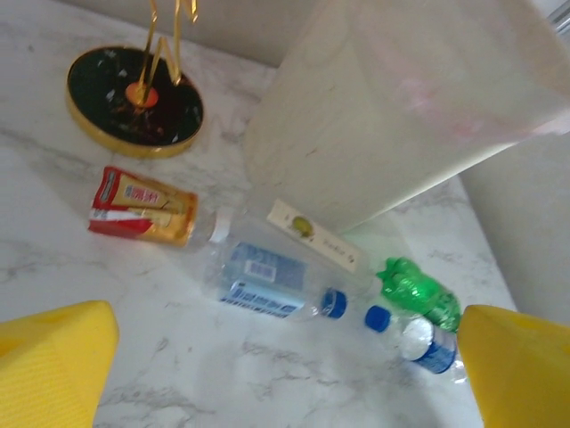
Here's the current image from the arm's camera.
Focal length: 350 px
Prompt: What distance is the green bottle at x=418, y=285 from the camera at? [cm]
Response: roughly 45.6 cm

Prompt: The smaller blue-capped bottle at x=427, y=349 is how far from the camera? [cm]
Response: roughly 42.1 cm

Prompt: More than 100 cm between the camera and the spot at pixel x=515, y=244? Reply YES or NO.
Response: NO

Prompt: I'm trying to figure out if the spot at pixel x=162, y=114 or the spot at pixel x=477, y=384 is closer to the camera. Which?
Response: the spot at pixel x=477, y=384

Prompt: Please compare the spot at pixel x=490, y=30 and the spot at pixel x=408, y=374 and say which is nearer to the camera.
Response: the spot at pixel x=490, y=30

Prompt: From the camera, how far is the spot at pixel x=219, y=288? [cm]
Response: roughly 37.6 cm

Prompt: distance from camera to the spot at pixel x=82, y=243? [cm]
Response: roughly 32.8 cm

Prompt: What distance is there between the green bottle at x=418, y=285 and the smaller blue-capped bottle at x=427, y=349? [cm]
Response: roughly 7.8 cm

